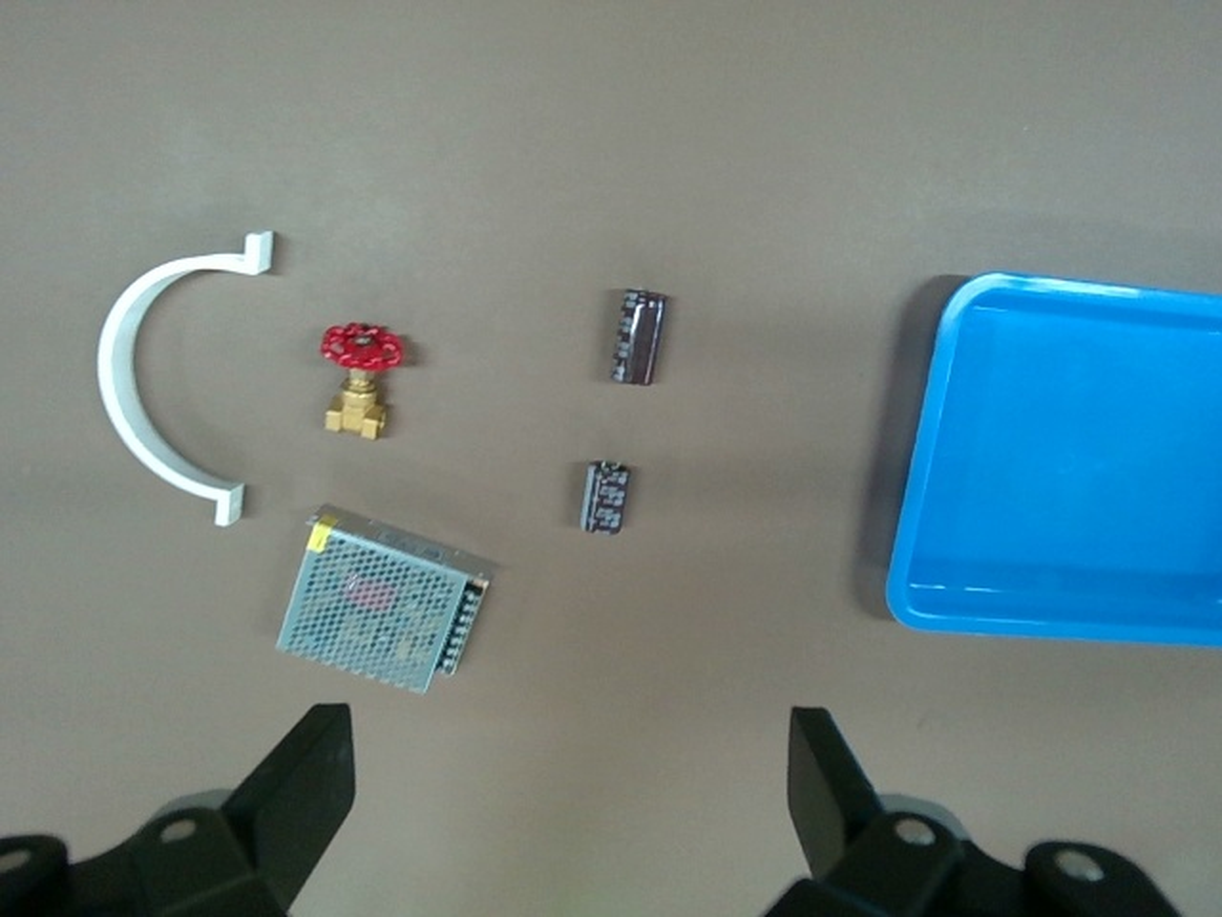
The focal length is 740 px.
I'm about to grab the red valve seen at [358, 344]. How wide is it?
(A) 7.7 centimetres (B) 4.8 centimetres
(B)
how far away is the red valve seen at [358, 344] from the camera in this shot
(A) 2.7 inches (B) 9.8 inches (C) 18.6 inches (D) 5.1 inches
(C)
